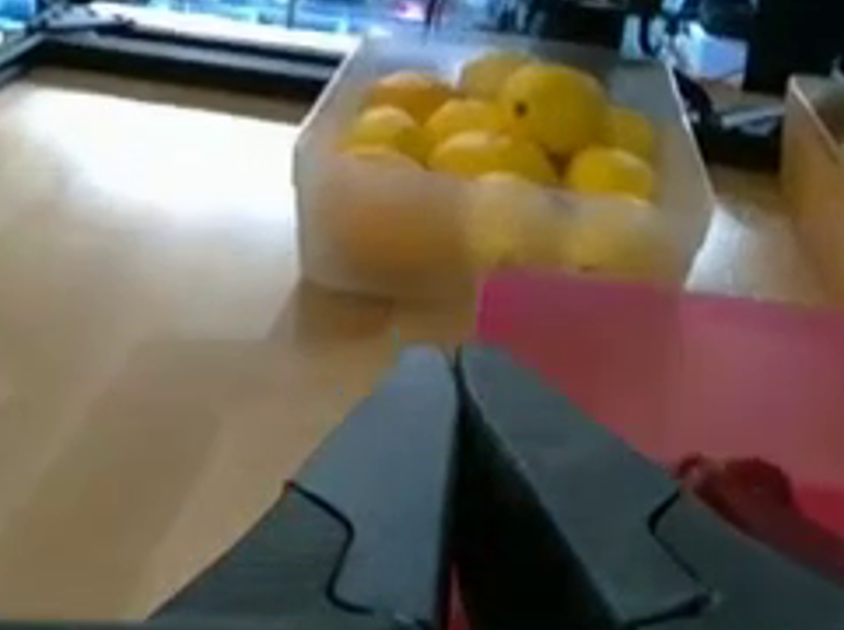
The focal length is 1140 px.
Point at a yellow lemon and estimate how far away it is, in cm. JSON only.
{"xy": [548, 96], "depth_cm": 60.0}
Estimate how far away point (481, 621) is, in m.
0.088
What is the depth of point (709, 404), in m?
0.411
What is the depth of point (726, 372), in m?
0.407
